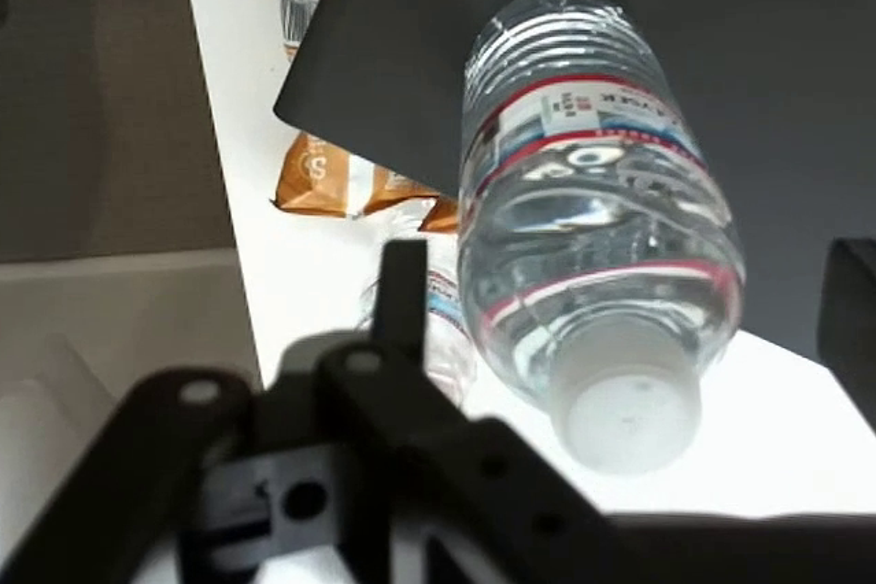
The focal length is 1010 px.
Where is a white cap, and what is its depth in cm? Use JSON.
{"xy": [625, 388], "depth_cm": 19.1}
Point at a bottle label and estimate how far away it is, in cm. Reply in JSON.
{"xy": [595, 114], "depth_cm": 24.1}
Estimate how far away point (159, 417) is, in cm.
10.9
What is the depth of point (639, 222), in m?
0.21
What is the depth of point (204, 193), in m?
1.51
